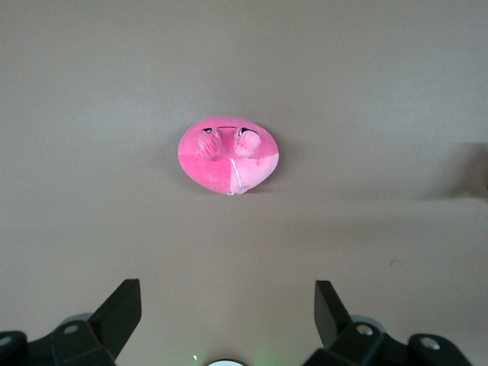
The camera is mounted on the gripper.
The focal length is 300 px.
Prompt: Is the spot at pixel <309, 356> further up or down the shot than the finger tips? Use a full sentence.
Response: The spot at pixel <309, 356> is further down in the shot.

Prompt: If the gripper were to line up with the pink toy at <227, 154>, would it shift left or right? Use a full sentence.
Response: The pink toy at <227, 154> is positioned to the gripper's left.

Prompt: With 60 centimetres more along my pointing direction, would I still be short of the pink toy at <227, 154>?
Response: nope

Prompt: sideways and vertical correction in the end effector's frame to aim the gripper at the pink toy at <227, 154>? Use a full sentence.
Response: The sideways and vertical offset from the gripper's axis to the pink toy at <227, 154> is 2.2 centimetres left and 8.6 centimetres up.

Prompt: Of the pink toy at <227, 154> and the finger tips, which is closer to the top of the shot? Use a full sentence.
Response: The pink toy at <227, 154> is closer to the top edge than the finger tips.

